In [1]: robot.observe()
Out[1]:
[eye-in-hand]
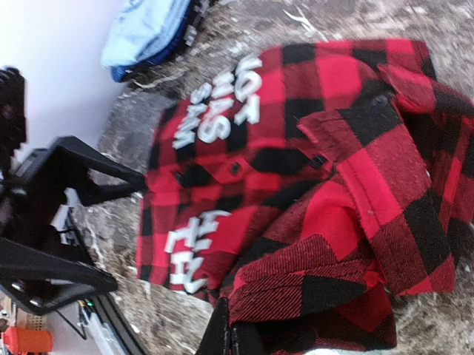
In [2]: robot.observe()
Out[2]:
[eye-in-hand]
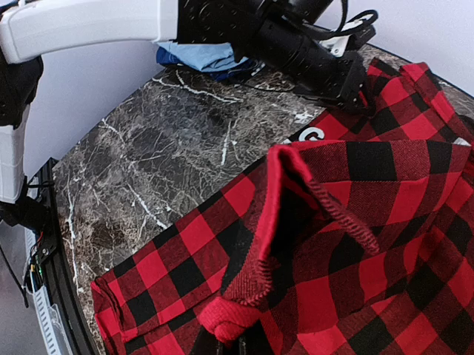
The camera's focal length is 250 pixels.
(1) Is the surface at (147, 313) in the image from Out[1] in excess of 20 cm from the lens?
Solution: Yes.
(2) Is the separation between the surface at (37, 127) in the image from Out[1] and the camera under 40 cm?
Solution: No.
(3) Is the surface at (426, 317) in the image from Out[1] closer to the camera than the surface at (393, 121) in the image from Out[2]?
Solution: Yes.
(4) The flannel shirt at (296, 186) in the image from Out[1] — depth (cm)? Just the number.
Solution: 19.6
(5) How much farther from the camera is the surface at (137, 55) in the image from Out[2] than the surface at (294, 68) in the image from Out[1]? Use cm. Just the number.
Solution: 33.8
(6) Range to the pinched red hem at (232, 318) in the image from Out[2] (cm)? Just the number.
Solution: 6.9
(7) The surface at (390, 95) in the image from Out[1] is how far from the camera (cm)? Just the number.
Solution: 16.1
